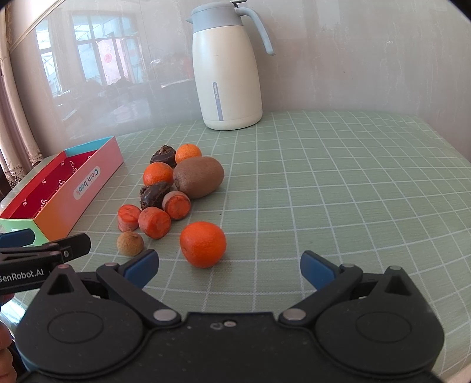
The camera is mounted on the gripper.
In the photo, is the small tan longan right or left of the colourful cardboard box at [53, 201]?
right

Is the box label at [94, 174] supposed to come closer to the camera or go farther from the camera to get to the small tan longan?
closer

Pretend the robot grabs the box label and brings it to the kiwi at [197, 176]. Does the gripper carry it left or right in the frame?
right

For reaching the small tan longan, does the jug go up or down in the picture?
down

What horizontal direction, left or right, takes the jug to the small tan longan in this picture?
left

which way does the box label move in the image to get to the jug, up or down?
up

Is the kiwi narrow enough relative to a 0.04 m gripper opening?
no

